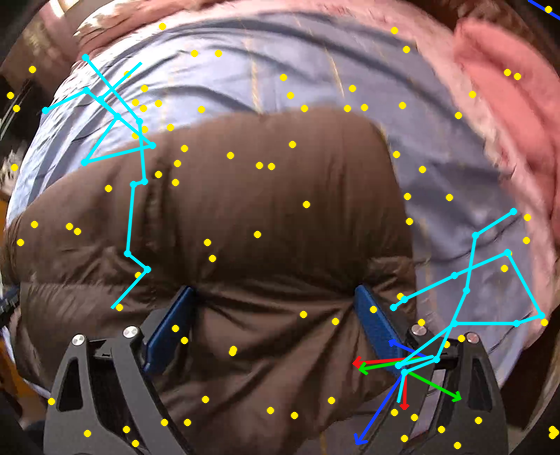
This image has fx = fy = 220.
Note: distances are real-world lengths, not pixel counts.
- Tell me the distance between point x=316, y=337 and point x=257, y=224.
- about 7 cm
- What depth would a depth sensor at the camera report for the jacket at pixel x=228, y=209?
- about 10 cm
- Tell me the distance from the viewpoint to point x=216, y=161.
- about 10 cm
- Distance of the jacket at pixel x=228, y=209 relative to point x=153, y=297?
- about 7 cm
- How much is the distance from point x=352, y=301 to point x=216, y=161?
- about 10 cm
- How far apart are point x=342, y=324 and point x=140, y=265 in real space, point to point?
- about 12 cm
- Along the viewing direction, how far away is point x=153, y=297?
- about 10 cm
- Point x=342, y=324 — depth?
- about 10 cm
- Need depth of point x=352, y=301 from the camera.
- about 11 cm
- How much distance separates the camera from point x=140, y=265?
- about 10 cm
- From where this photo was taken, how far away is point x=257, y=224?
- about 10 cm
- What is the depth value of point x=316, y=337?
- about 10 cm
